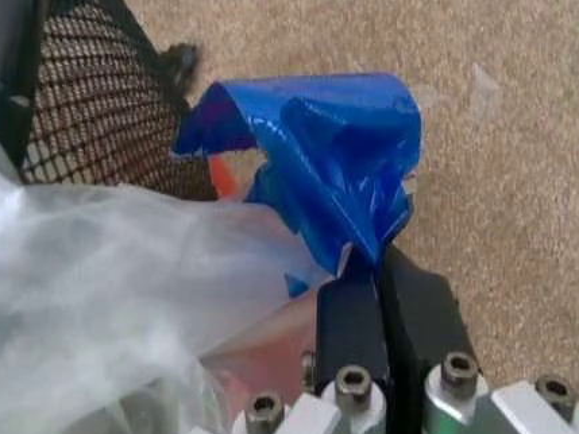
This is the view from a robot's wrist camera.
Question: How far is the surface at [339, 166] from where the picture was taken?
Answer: roughly 4.7 inches

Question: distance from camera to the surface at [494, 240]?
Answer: roughly 11.4 inches

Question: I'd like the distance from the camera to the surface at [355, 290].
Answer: roughly 4.4 inches

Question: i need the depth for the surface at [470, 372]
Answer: roughly 3.3 inches

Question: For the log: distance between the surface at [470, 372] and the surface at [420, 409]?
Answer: roughly 0.5 inches

